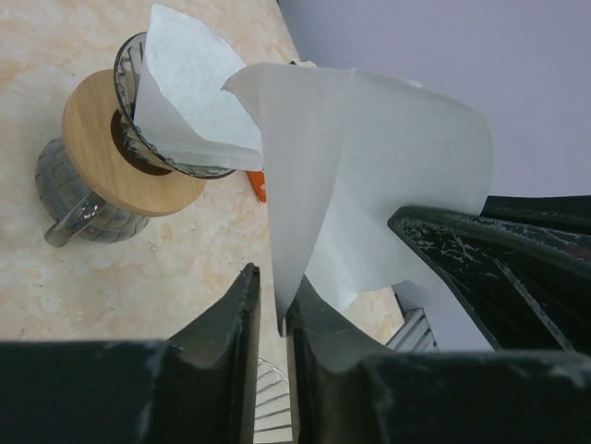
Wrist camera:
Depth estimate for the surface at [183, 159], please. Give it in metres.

0.254 meters.

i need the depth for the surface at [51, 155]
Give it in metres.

0.318 meters.

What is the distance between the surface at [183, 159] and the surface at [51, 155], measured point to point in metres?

0.146 meters.

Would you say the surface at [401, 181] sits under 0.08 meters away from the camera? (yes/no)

No.

